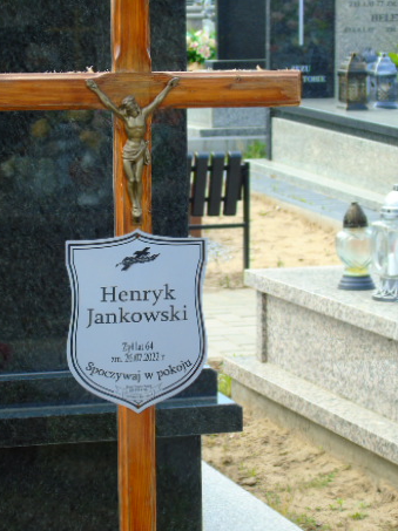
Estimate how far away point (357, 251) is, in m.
5.814
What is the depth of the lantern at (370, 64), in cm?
1193.0
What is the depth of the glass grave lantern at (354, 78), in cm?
1148.1
